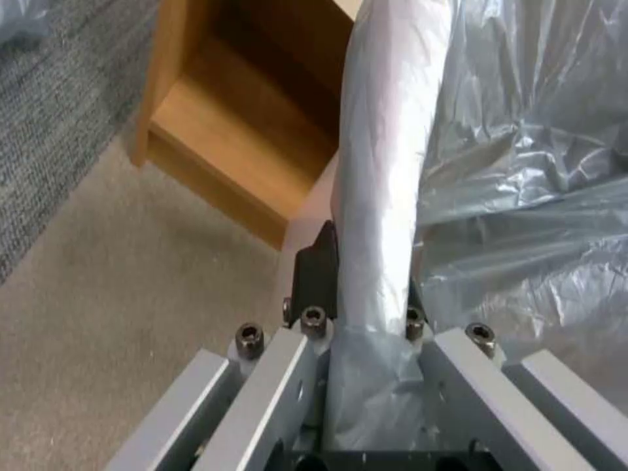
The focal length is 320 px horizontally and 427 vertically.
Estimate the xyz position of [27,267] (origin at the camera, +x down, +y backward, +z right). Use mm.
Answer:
(24, -316, -286)

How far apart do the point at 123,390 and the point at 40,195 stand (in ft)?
0.611

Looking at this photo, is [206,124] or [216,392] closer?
[216,392]

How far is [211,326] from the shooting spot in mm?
394

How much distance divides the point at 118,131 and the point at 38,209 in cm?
12.4

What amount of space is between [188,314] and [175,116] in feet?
0.611

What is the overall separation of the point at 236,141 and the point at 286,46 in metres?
0.245

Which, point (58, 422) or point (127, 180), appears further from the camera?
point (127, 180)

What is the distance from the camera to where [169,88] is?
1.334 ft

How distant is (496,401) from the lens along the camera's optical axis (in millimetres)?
68

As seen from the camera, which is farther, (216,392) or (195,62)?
(195,62)

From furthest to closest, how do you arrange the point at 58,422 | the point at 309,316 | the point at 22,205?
the point at 22,205
the point at 58,422
the point at 309,316

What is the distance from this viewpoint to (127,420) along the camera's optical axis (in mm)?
312

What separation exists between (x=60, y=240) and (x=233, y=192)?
195 millimetres

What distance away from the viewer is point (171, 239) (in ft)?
1.341

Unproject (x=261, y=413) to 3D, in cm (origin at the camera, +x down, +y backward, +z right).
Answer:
(2.9, -6.9, -1.1)

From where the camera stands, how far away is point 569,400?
7.0 centimetres

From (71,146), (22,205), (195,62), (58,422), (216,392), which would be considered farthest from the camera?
(195,62)

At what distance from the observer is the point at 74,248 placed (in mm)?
344

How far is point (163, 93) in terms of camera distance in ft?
1.279

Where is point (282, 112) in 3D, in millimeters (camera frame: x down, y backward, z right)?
(-153, -528, -54)

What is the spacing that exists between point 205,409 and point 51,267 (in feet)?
1.147

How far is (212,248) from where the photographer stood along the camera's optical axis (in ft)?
1.432
